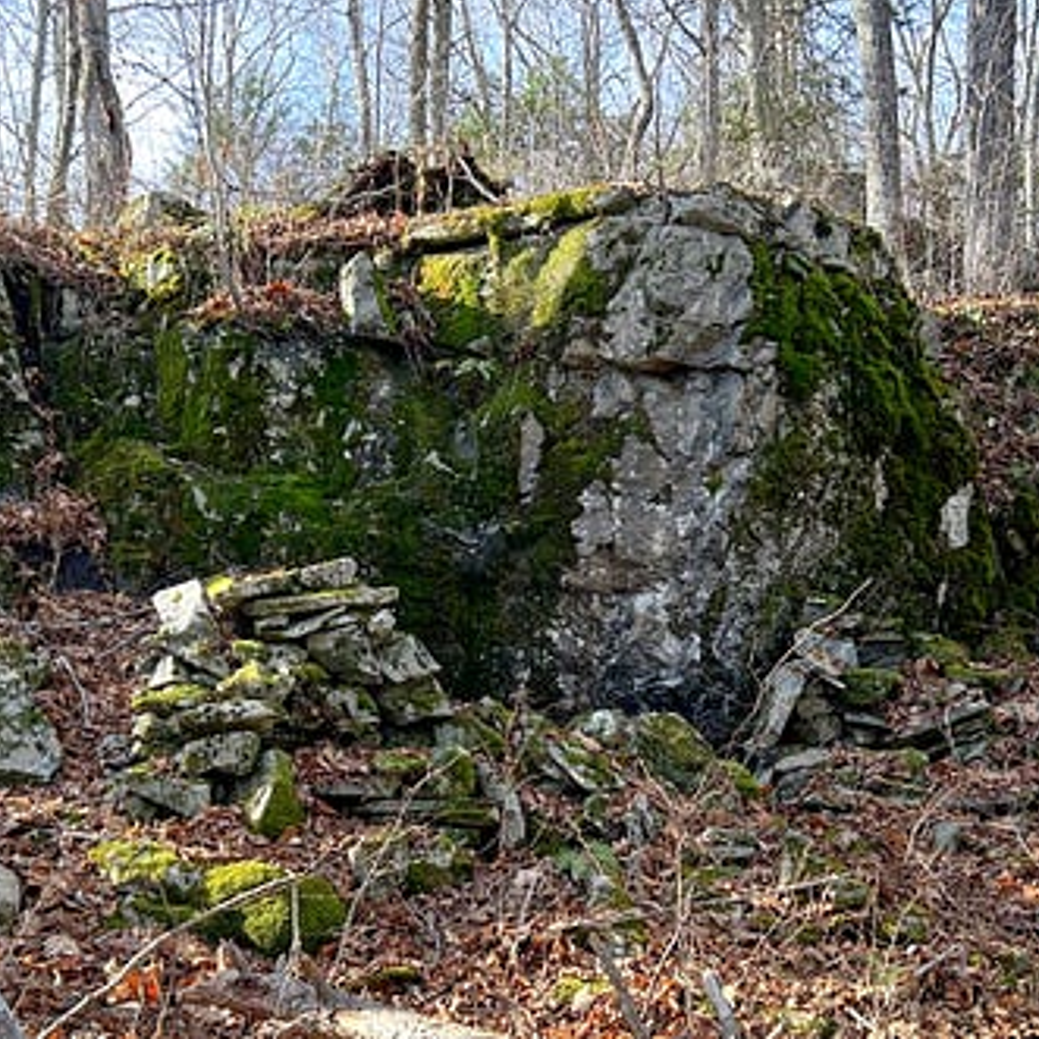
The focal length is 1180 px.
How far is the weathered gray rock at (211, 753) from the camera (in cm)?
476.2
